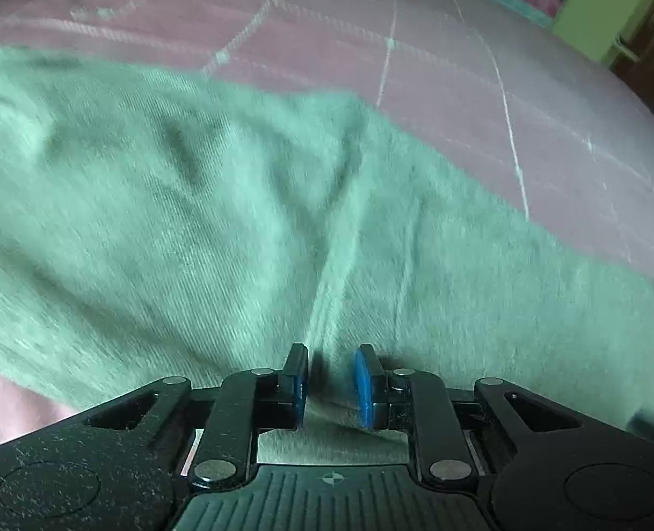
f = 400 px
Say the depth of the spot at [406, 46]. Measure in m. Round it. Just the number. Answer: 0.44
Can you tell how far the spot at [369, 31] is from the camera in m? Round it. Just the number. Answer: 0.44
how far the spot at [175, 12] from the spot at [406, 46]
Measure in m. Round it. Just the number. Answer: 0.28
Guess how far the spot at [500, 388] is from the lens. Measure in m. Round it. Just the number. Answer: 0.09
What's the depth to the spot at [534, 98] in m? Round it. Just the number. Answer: 0.48
